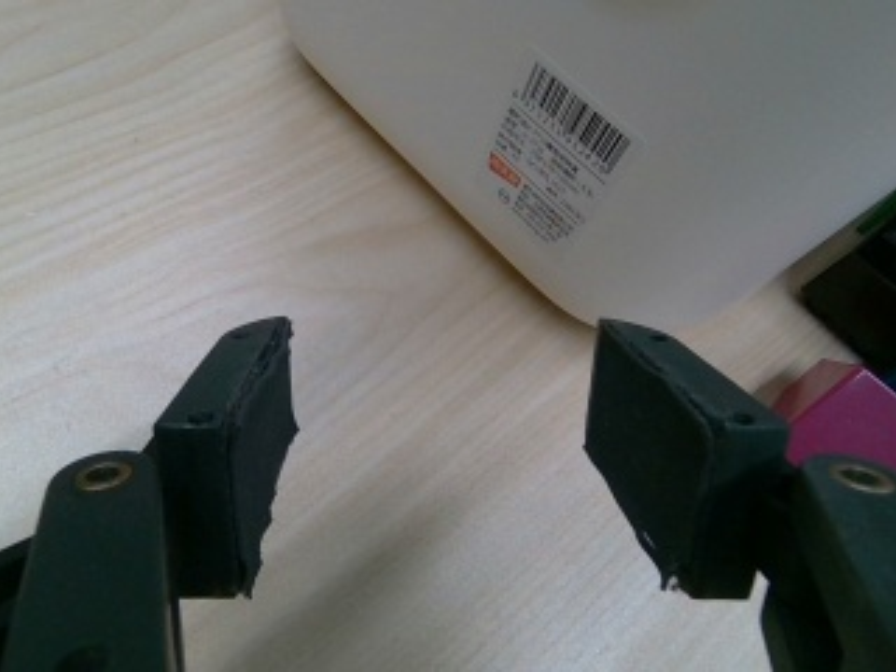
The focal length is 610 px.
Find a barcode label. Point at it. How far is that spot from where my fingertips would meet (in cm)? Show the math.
Where the fingertips would meet: pixel (443, 376), depth ~ 11.4 cm
Barcode label: pixel (547, 93), depth ~ 11.9 cm
Ahead = object depth - fingertip depth = 11.9 - 11.4 = 0.5 cm
Right of the fingertips ~ 2.1 cm
Down from the fingertips ~ -5.5 cm
Distance = sqrt(ahead**2 + right**2 + down**2) = sqrt(0.5**2 + 2.1**2 + (-5.5)**2) = 5.9 cm
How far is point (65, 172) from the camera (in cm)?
16.6
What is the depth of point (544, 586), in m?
0.133
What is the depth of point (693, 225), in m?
0.115
